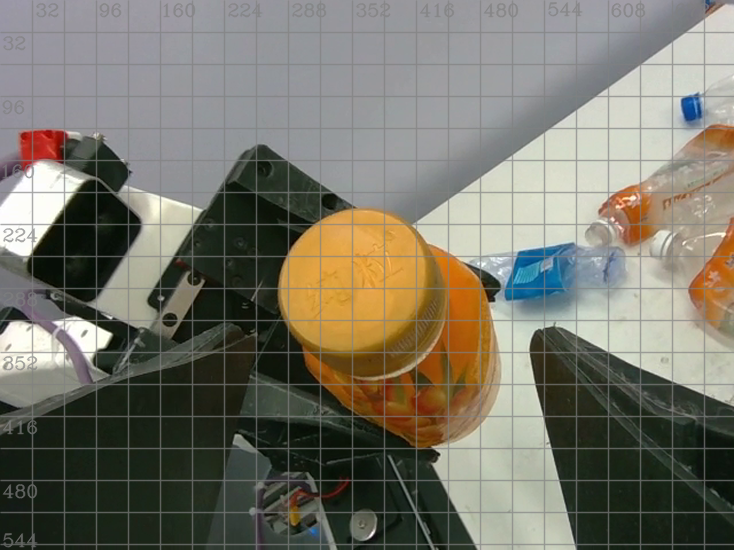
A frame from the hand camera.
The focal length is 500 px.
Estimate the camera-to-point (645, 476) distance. about 81 millimeters
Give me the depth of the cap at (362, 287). about 109 millimeters
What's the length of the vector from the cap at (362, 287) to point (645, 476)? about 64 millimeters
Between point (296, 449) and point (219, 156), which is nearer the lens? point (296, 449)
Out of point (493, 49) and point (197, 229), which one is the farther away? point (493, 49)
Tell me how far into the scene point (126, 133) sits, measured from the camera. about 549 millimeters
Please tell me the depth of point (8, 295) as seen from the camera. about 610 millimeters
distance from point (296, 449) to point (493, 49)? about 597 millimeters
